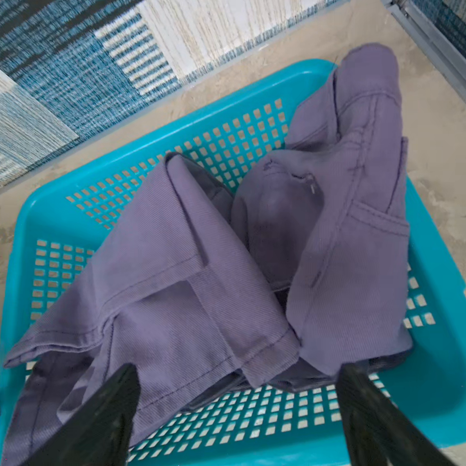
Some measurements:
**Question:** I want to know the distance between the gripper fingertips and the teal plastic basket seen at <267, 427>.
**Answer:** 4.0 in

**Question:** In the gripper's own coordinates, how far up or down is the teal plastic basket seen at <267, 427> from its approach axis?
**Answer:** down by 3.7 in

